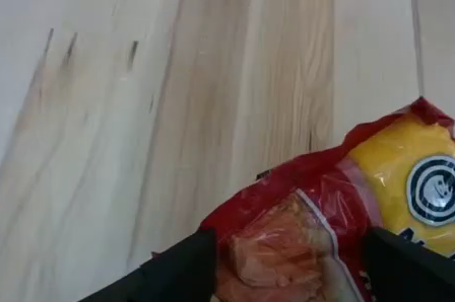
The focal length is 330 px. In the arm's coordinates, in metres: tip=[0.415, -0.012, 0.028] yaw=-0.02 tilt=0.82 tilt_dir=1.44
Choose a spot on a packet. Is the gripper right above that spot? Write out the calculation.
Packet: pixel (281, 248)
Where the gripper would land: (290, 242)
Offset right in the picture ≈ -0.005 m
Offset up in the picture ≈ -0.005 m
Picture right, in the arm's axes = (cos(yaw), sin(yaw)) = (cos(-0.02), sin(-0.02)) = (1.000, -0.020)
Picture up, in the arm's axes = (-sin(yaw), cos(yaw)) = (0.020, 1.000)
Move = offset right * picture right + offset up * picture up = -0.005 * (1.000, -0.020) + (-0.005) * (0.020, 1.000) = (-0.005, -0.005) m
Goal = tip + move = (0.415, -0.012) + (-0.005, -0.005) = (0.410, -0.017) m
Length of the move = sqrt((-0.005)^2 + (-0.005)^2) = 0.007 m
Lined up (within 0.02 m)? 0.007 < 0.02, so yes
